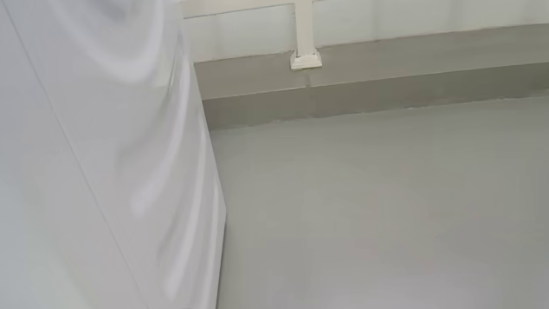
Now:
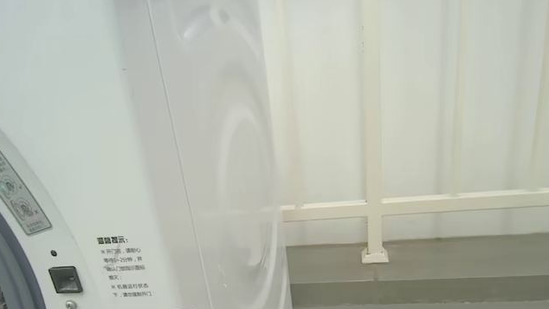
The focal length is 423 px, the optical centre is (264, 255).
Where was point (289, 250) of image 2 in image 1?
[200, 66]
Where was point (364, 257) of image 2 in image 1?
[293, 61]
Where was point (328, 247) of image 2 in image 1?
[250, 56]
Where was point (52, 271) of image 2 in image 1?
out of view
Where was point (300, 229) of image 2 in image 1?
[215, 32]
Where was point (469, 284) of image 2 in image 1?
[412, 85]
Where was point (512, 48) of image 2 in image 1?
out of view
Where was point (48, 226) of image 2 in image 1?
out of view
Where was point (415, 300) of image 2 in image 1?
[352, 110]
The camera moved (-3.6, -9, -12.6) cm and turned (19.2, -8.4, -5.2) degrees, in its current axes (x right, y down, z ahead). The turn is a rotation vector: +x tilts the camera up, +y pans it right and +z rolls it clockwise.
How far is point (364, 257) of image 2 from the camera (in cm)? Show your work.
In image 1: (293, 61)
Lens distortion: small
Corrected for the turn = (293, 61) rotated by (-19.2, 8.4, 5.2) degrees = (362, 218)
Disparity in y = 218 - 257 = -39 px
Pixels from centre = 218 - 255 = -37 px
Depth = (focal length * move down - pixels from centre * move ahead) / disparity = (423 * (-9) - (-37) * (-12.6)) / (-39) = (-3807 - 466.2) / (-39) = -4273.2 / (-39) = 109.6 cm
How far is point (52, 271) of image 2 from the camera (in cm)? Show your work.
In image 1: out of view, so can't triangulate
Estimated depth: about 32.0 cm
